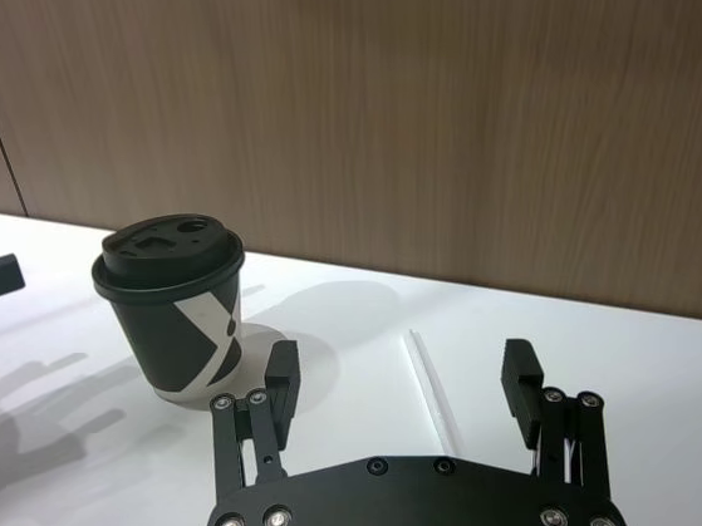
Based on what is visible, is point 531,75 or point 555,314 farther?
point 555,314

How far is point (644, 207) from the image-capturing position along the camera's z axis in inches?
14.14

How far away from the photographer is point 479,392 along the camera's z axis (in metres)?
0.328

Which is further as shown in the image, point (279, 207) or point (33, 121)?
point (33, 121)

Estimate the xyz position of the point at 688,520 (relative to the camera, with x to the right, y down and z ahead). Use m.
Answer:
(0.173, 0.132, 0.247)

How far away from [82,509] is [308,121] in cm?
31.6

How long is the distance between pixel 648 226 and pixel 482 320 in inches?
5.70

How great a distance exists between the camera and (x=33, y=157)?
1.871ft

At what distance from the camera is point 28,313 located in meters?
0.437

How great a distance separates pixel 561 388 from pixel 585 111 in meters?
0.195

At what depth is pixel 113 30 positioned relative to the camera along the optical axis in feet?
1.480

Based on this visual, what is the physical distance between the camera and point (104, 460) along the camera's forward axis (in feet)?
0.963

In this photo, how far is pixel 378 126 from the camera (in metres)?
0.404

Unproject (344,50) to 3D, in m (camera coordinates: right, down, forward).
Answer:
(-0.005, -0.167, 0.384)

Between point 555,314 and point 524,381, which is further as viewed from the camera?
point 555,314

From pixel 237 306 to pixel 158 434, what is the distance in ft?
0.297

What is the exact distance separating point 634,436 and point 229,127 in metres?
0.401

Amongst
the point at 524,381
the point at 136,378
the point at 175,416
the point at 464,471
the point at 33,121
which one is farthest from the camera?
the point at 33,121

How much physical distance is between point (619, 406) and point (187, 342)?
0.276 metres

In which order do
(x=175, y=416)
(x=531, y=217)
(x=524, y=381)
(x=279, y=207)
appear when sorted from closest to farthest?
(x=524, y=381), (x=175, y=416), (x=531, y=217), (x=279, y=207)

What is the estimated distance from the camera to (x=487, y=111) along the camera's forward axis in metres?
0.366

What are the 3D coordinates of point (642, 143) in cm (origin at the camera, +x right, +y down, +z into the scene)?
(20.7, -8.5, 33.8)

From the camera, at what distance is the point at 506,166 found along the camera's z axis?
15.02 inches
